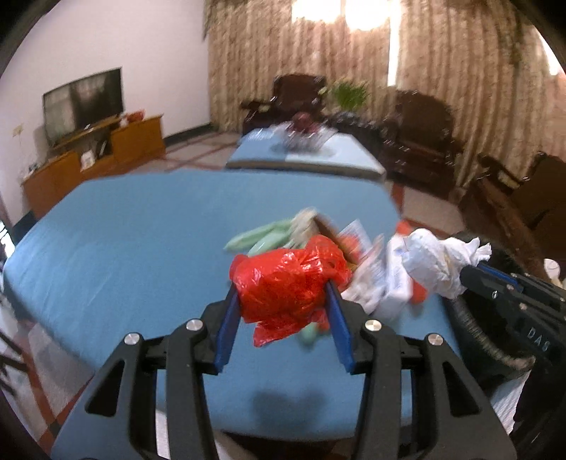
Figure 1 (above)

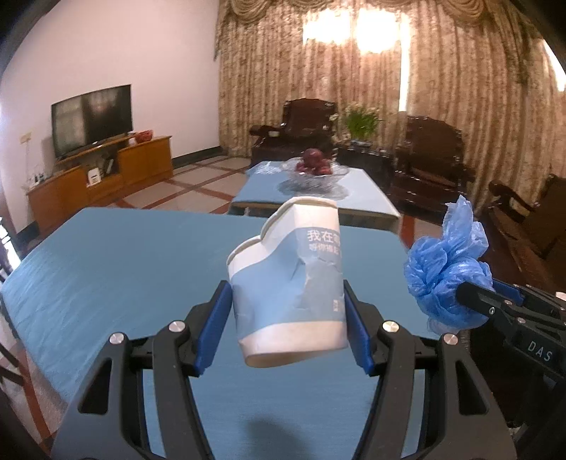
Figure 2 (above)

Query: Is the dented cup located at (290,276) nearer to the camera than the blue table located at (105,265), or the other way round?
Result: dented cup
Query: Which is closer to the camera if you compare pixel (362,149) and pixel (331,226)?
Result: pixel (331,226)
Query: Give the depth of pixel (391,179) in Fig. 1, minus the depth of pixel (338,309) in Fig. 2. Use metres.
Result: 1.85
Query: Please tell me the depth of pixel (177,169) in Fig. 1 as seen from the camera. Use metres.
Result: 2.08
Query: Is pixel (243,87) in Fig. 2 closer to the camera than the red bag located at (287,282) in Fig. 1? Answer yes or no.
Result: no
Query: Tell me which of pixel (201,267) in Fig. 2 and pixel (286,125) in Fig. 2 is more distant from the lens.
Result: pixel (286,125) in Fig. 2
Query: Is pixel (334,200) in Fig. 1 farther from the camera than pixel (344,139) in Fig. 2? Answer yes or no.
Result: no
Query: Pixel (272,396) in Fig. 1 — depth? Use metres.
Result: 0.19
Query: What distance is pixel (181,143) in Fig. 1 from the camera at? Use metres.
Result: 3.00
